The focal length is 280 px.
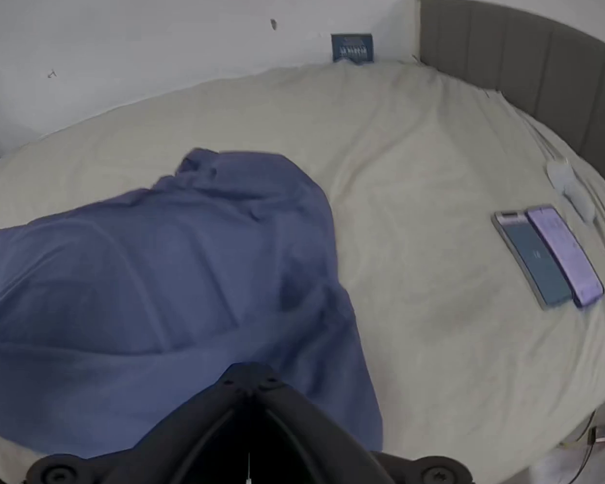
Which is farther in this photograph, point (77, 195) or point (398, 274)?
point (77, 195)

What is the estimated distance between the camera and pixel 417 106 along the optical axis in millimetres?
540

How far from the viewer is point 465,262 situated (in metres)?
0.280

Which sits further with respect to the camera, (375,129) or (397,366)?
(375,129)

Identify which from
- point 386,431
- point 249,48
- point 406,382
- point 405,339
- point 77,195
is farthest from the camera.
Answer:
point 249,48

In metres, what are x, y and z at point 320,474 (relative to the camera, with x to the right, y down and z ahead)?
(0.007, 0.052, 0.048)

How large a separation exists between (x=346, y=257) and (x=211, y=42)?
1.036 meters

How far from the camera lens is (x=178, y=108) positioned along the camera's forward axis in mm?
647

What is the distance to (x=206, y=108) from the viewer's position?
613 mm

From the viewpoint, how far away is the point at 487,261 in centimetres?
28.0

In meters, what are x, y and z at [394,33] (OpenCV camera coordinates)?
(0.430, -0.865, 0.922)

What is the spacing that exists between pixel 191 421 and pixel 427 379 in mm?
205

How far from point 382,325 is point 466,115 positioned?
0.540 meters

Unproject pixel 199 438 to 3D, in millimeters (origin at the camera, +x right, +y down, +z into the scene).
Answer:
(-24, 51, 56)

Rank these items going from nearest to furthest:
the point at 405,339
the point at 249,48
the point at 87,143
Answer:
the point at 405,339 → the point at 87,143 → the point at 249,48

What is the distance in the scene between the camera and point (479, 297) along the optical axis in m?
0.251

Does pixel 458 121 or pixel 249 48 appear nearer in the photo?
pixel 458 121

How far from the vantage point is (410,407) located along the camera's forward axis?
7.37 inches

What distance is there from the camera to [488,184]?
369 millimetres

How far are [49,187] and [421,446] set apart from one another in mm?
765

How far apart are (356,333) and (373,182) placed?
215 mm

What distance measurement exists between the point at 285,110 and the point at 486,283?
497 millimetres

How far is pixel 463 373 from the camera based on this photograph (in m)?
0.201
